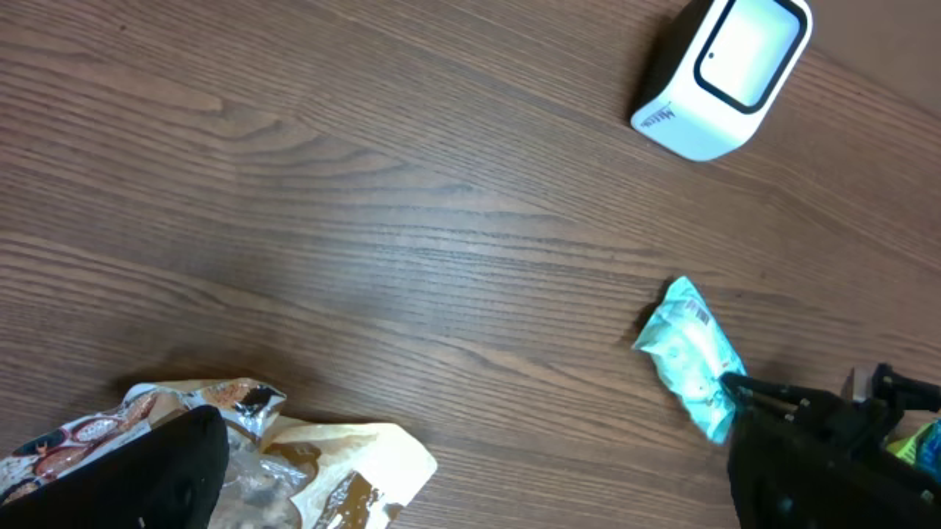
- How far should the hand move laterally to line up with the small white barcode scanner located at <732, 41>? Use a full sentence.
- The off-center distance of the small white barcode scanner from the gripper centerline is 19.9 cm to the right.
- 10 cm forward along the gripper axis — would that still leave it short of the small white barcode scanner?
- yes
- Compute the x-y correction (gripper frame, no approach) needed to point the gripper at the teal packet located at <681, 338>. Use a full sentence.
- The sideways and vertical offset from the gripper's axis to the teal packet located at <681, 338> is 17.4 cm to the right and 15.8 cm down.
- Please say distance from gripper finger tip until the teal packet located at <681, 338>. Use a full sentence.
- The teal packet located at <681, 338> sits 35.1 cm from the gripper's fingertips.
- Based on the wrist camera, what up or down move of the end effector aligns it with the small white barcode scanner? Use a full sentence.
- For the arm to point straight at the small white barcode scanner, its up/down shift in the gripper's own frame is 6.7 cm up.
